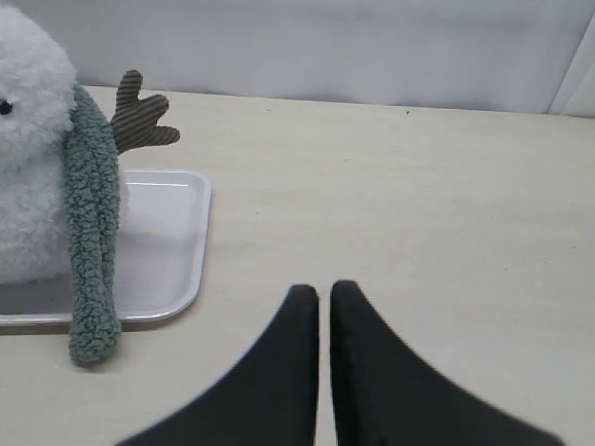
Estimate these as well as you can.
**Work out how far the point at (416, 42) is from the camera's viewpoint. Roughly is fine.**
65 cm

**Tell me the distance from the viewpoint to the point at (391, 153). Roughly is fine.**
59 cm

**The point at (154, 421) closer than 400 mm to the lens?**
Yes

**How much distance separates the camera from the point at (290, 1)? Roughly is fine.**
62 cm

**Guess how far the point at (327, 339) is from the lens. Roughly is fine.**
36 cm

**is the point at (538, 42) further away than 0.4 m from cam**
Yes

